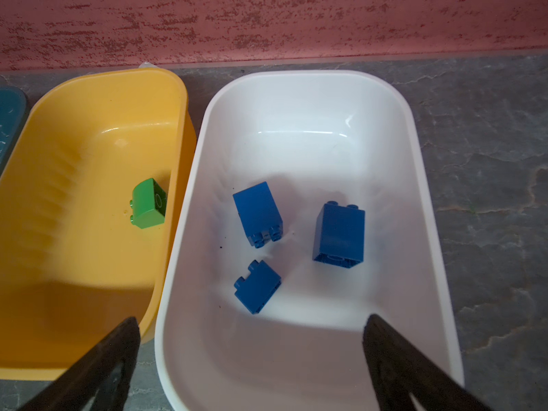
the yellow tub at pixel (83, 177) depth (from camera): 241 mm
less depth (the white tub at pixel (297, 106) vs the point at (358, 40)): the white tub at pixel (297, 106)
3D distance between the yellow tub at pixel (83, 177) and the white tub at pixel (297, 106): 248 mm
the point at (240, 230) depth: 218 mm
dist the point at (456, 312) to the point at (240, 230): 181 mm
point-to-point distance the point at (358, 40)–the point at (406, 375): 354 mm
